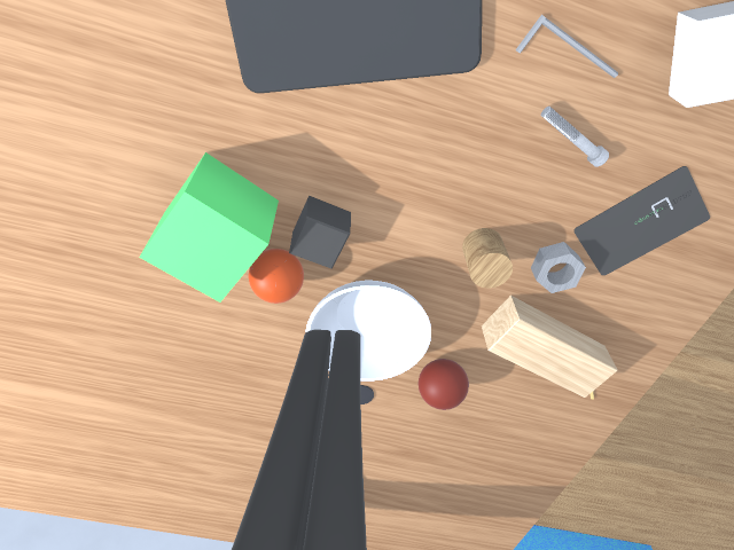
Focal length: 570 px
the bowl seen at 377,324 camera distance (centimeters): 47.1
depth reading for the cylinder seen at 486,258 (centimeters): 39.9
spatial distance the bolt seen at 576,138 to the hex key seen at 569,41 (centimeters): 6.1
